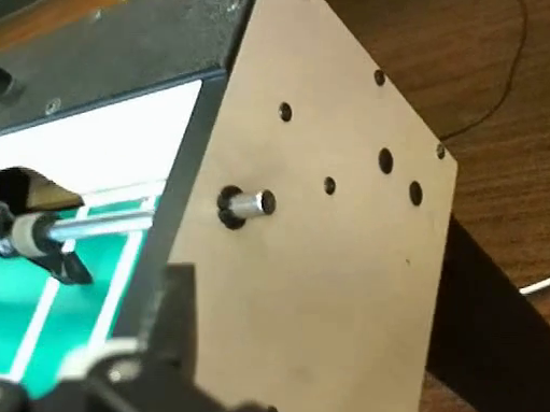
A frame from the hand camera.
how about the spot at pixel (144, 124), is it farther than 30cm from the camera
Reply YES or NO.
YES

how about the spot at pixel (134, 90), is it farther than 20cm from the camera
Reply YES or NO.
YES

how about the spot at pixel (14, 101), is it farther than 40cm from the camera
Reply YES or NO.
YES

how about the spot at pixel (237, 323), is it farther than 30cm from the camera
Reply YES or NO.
YES

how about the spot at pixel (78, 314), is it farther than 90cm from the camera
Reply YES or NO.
NO

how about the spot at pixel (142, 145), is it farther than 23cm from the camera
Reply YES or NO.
YES

